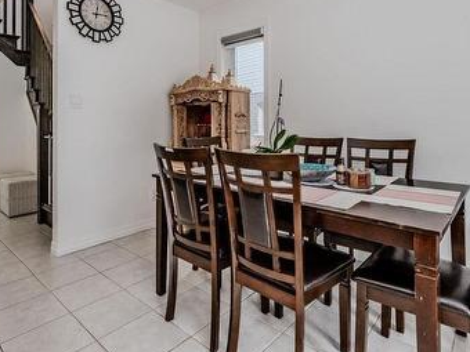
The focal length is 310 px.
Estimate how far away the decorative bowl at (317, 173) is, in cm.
180.4
